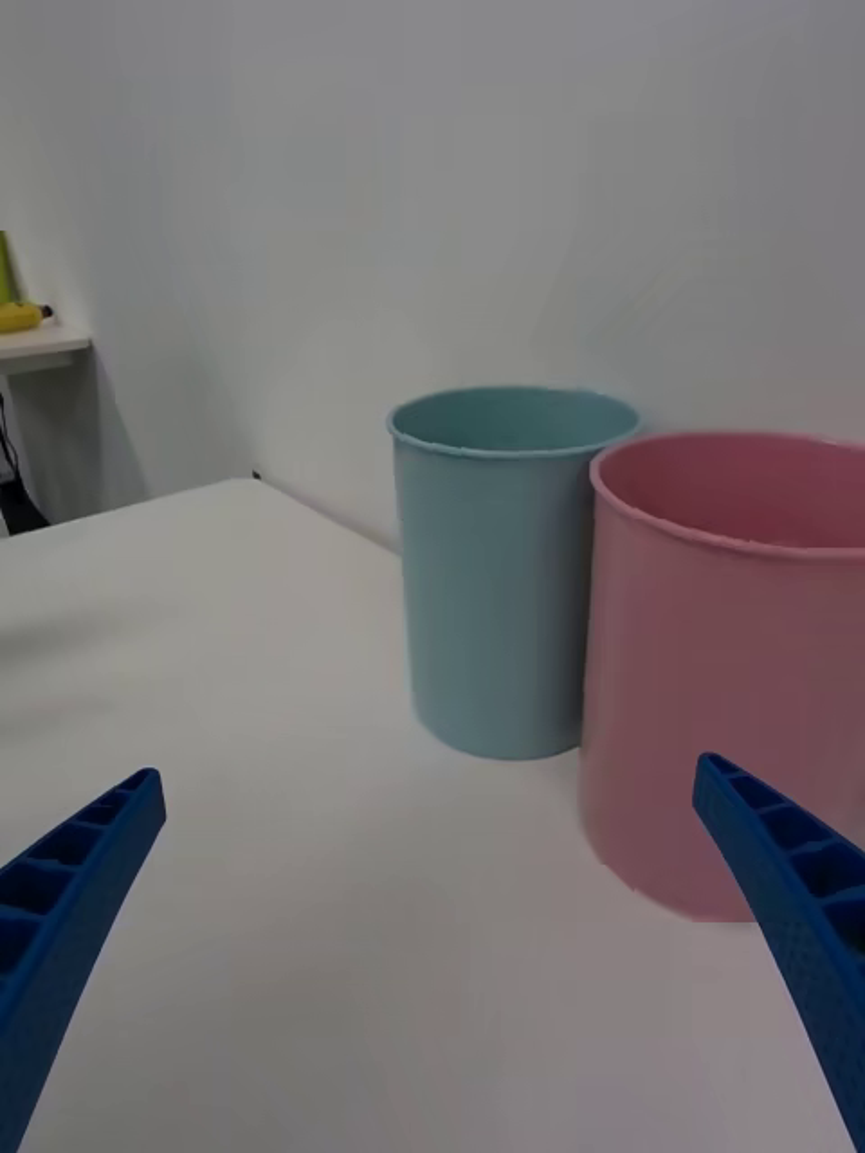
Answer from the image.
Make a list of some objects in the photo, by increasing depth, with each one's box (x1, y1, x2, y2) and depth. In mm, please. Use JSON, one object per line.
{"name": "pink plastic bin", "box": [580, 432, 865, 919], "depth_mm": 292}
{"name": "light blue plastic bin", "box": [387, 386, 638, 758], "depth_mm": 395}

